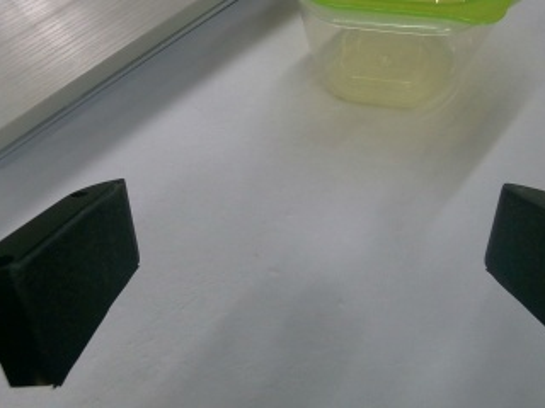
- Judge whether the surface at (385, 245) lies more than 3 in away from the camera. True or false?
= True.
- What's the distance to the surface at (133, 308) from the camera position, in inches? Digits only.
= 6
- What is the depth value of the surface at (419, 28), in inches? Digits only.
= 5
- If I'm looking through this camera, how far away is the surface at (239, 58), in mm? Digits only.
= 210
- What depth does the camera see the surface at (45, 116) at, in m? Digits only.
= 0.19
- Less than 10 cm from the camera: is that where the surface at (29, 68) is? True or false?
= False.
